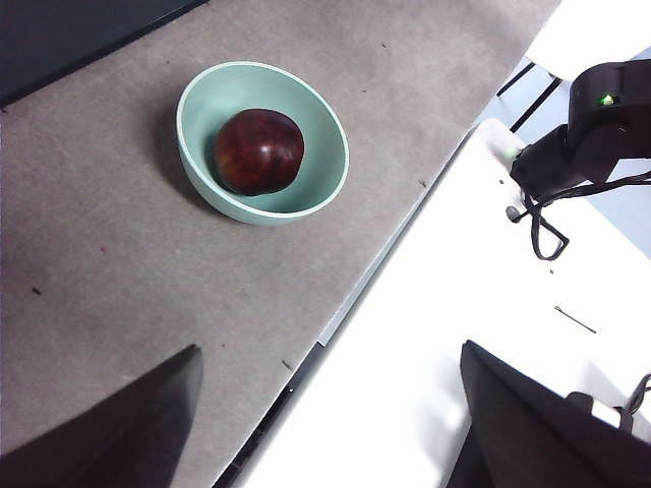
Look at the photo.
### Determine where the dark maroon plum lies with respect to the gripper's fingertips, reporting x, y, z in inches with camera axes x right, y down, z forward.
(-2.0, -3.8, 7.3)

